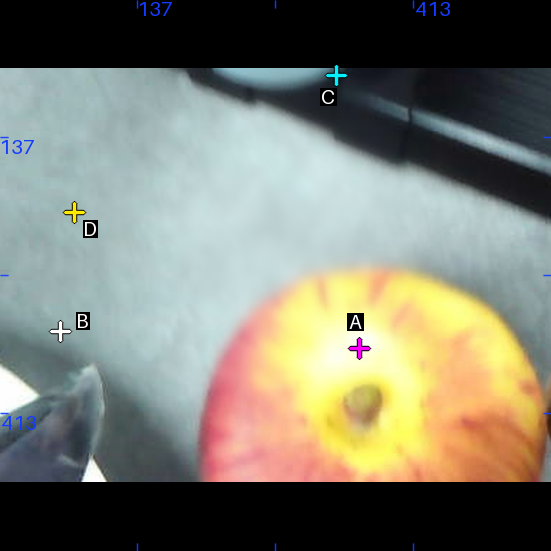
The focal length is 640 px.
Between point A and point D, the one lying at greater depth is point D.
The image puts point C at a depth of 19cm.
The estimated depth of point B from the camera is 19cm.
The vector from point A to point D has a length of 13cm.
